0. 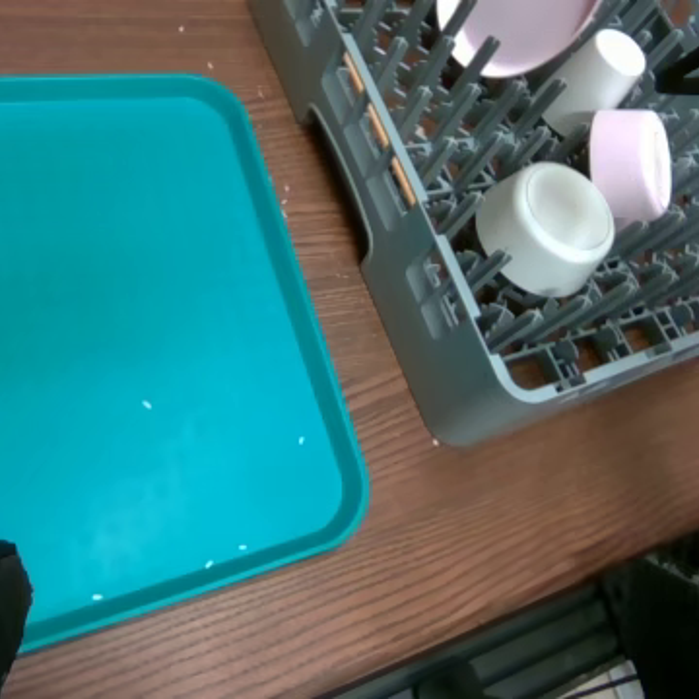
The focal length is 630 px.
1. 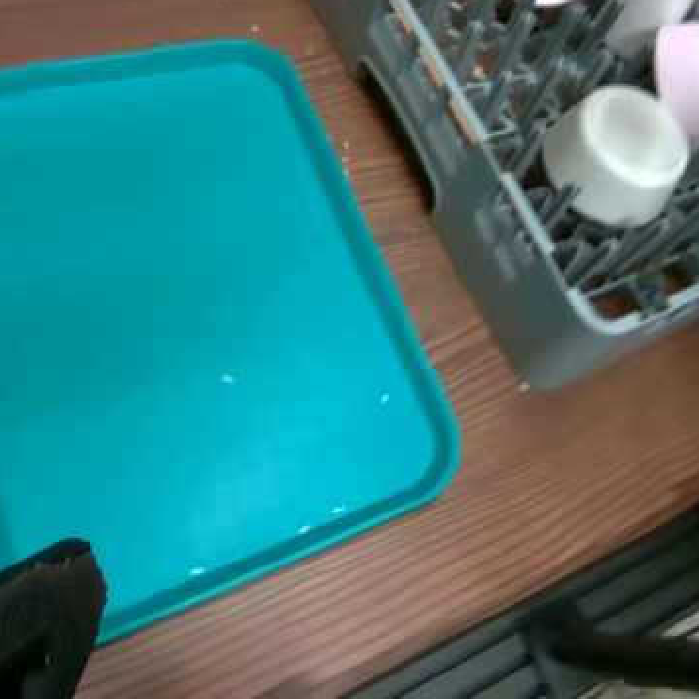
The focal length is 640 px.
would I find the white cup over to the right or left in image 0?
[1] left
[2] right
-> 2
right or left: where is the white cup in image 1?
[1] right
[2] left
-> 1
